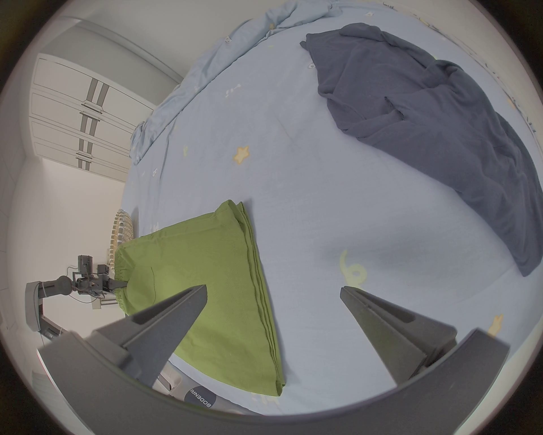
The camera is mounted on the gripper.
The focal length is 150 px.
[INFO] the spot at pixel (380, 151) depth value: 130 mm
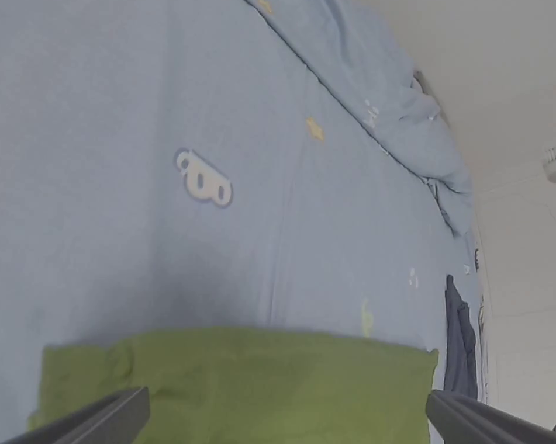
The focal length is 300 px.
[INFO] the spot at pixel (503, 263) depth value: 969 mm
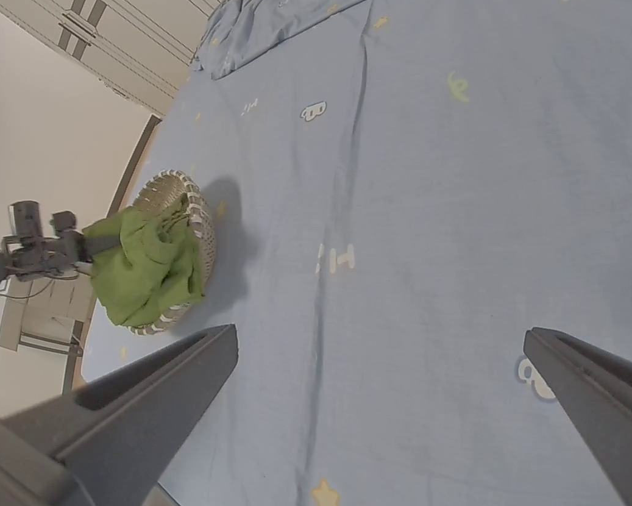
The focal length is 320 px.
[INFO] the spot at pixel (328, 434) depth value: 295 mm
